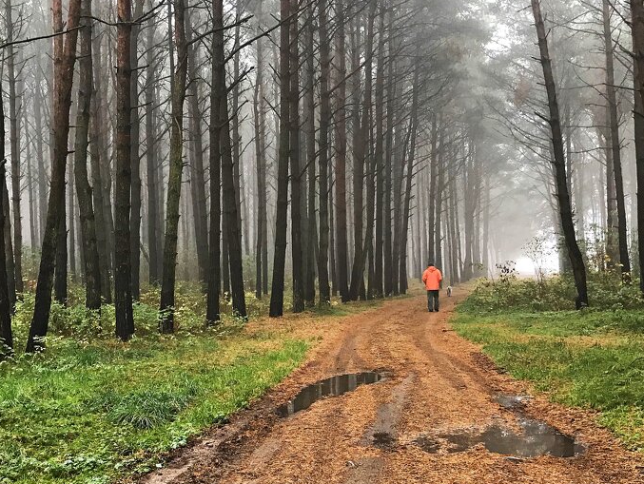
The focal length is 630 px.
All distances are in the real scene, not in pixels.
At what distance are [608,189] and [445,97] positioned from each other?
9.96 metres

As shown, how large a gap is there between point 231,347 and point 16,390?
5.58m

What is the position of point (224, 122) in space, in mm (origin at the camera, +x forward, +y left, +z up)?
(17902, 2748, 3338)

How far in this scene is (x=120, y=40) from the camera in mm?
14107

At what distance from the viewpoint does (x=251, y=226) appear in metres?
64.0

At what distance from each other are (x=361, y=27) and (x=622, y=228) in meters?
15.2

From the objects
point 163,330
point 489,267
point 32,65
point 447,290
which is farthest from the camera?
point 489,267

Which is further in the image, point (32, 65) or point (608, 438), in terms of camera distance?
point (32, 65)

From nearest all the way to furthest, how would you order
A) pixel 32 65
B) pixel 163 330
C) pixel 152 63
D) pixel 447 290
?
pixel 163 330 < pixel 152 63 < pixel 447 290 < pixel 32 65

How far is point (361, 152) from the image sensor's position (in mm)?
26309

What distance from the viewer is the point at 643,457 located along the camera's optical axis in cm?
588

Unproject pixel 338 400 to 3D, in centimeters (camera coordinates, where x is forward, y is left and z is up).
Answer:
(872, -23, -224)

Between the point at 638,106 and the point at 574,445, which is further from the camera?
the point at 638,106

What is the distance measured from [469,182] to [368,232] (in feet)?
76.5

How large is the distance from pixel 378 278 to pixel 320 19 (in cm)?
1154

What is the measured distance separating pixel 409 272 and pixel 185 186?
24101mm

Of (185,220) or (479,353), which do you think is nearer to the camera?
(479,353)

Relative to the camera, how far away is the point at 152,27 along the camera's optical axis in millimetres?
27376

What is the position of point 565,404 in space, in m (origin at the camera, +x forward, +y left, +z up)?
(8.15, -3.20, -2.14)

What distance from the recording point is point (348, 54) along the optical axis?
33.4 metres

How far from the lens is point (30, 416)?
7140 mm

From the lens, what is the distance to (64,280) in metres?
18.7

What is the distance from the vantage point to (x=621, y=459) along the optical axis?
19.3ft
